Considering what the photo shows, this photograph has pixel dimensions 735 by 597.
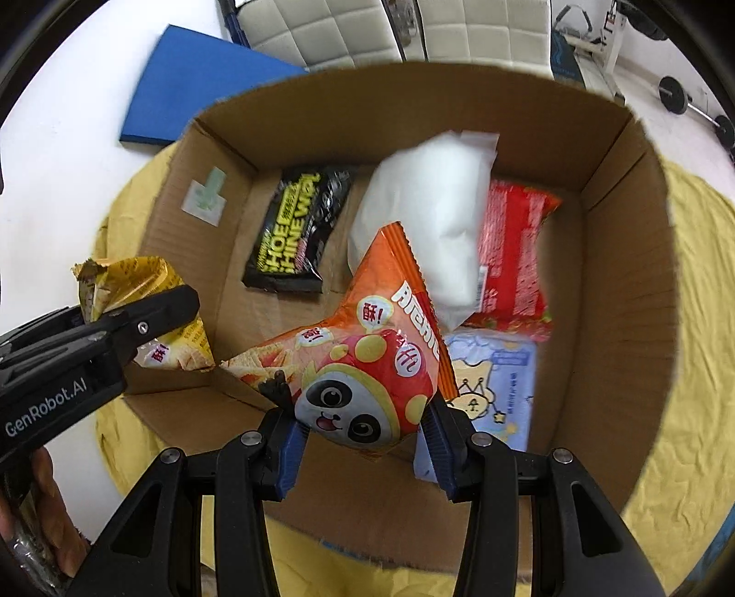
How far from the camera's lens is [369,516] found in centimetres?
12.7

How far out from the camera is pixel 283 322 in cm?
24.2

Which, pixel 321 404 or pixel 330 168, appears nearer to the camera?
pixel 321 404

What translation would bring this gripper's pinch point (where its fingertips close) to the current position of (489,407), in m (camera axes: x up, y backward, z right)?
(-0.022, -0.029, 0.078)

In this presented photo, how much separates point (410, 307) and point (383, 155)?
0.564 ft

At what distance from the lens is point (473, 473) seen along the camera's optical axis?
67 mm

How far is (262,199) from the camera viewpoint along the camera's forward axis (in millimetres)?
263

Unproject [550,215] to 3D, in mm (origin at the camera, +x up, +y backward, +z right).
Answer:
(78, -181, 149)

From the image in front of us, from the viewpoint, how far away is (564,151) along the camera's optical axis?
0.138m

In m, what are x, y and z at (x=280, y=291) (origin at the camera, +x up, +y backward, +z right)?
(0.019, -0.246, -0.074)

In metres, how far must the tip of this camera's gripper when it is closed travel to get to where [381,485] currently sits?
0.085

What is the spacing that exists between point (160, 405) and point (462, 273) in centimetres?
24.2

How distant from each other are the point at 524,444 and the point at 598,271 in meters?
0.129

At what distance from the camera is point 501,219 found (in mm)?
163

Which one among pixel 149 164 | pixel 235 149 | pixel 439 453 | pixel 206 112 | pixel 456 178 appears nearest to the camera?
pixel 439 453

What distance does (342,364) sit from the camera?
0.289 ft

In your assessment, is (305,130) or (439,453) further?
(305,130)

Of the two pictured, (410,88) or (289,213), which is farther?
(289,213)

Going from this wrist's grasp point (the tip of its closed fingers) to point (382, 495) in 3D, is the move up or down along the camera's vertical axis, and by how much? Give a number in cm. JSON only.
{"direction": "down", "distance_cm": 7.7}

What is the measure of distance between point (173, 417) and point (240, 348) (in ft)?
0.320

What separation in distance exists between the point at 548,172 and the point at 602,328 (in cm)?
12.4

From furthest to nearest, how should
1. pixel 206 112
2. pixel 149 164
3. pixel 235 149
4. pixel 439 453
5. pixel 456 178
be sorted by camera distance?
pixel 149 164
pixel 235 149
pixel 206 112
pixel 456 178
pixel 439 453

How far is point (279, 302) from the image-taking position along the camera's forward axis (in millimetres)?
245

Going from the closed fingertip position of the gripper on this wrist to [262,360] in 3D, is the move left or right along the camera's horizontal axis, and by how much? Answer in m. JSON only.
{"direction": "left", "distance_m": 0.036}

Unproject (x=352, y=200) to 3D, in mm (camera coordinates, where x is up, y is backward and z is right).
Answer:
(96, -230, -9)

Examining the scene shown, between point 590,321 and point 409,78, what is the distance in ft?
0.656

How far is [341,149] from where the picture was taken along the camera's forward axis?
0.215 metres
